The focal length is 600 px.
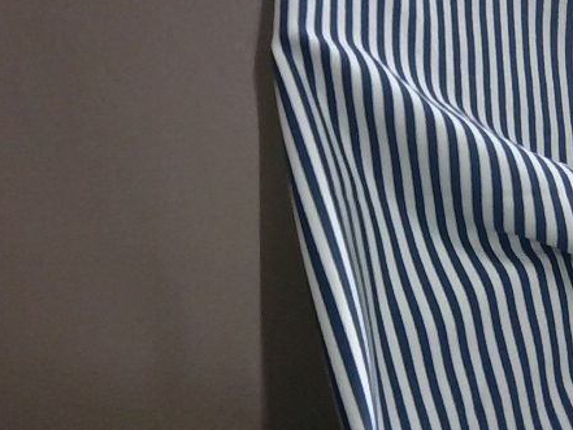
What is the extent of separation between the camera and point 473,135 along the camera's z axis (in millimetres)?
190

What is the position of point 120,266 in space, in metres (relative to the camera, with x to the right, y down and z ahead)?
(-0.046, 0.014, 0.170)

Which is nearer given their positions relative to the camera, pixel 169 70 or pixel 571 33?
pixel 169 70

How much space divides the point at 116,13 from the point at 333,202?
88mm

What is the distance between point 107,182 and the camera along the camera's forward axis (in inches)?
6.90

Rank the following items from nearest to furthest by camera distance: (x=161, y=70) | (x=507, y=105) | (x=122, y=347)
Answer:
(x=122, y=347), (x=161, y=70), (x=507, y=105)

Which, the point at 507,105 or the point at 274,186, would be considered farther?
the point at 507,105

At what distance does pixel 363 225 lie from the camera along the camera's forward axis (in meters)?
0.19

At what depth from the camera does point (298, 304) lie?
181 mm

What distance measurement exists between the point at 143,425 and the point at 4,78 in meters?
0.10

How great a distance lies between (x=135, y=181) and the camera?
177 mm

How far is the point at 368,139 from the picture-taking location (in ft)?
0.63

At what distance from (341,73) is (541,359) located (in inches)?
4.42

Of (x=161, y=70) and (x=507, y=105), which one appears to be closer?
(x=161, y=70)

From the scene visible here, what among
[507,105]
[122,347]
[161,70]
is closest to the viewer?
[122,347]

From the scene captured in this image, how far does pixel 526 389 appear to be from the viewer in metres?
0.19

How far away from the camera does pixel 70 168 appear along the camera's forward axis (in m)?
0.17

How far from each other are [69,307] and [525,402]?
0.14 meters

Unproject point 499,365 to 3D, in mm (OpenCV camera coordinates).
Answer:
(67, 47, 186)

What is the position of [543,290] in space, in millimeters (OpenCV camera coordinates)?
(86, 25, 196)

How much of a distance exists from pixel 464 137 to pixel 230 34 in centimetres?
8.2

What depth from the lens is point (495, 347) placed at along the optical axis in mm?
187

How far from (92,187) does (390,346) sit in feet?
0.32
